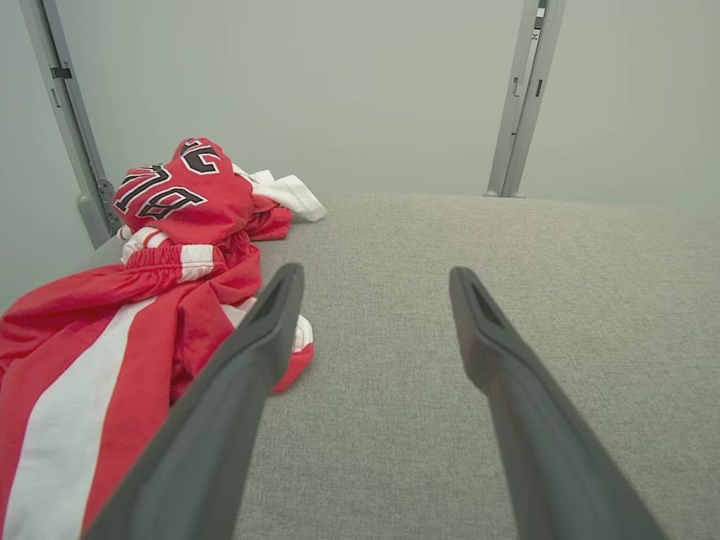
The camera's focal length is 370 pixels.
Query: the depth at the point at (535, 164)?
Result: 87.0 centimetres.
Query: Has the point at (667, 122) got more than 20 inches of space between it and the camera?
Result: Yes.
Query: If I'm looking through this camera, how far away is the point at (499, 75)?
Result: 77.0 centimetres.
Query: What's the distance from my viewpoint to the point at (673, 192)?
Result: 87.8 centimetres.
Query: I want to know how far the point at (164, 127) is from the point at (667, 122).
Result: 116.0 centimetres.
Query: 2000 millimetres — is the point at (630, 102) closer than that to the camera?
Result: Yes.
